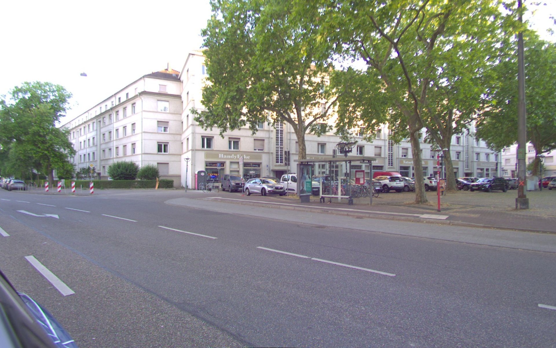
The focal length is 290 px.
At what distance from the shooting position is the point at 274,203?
16.9m

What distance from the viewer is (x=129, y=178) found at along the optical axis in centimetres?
3810

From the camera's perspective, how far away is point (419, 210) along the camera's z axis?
42.9ft

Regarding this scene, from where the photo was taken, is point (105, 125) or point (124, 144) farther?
point (105, 125)

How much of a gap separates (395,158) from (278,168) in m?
23.1

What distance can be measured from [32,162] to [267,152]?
45135mm

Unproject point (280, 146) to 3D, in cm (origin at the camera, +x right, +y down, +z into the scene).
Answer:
(92, -371, 4144)

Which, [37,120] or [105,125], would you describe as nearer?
[37,120]

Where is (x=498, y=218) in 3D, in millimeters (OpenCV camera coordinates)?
(8252, 1627, 10624)

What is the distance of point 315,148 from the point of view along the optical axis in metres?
43.5

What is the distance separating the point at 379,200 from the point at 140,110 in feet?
122

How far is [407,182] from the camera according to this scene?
28.8 metres

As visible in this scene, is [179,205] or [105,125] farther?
[105,125]

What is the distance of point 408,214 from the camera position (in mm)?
11970

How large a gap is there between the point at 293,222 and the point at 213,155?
89.7ft

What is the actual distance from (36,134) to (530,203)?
56.9 metres

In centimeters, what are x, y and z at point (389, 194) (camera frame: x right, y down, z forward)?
(1043, 188, 2611)

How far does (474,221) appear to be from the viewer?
10.2 meters

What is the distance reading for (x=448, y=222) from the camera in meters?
10.4

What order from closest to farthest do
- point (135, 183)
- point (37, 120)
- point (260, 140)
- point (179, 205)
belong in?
point (179, 205)
point (135, 183)
point (260, 140)
point (37, 120)

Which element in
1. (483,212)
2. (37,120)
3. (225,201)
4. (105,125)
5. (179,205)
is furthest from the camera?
(105,125)

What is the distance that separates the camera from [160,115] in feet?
140

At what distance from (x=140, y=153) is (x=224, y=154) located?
13632 mm
